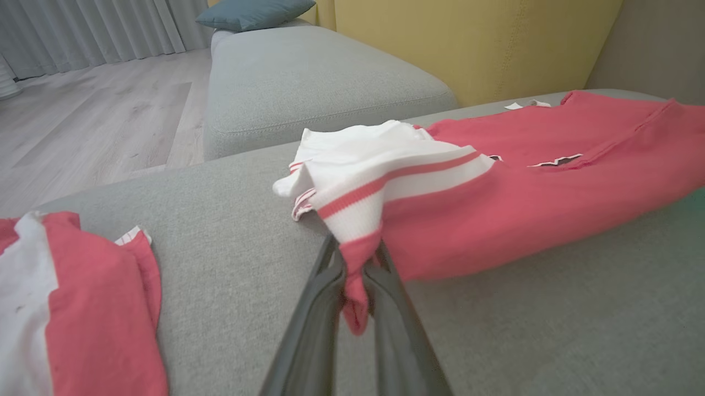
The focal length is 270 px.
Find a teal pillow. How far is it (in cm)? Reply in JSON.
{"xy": [238, 15], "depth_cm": 124.2}
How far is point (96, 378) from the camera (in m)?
0.122
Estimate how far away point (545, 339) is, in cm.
14.7
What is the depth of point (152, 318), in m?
0.163
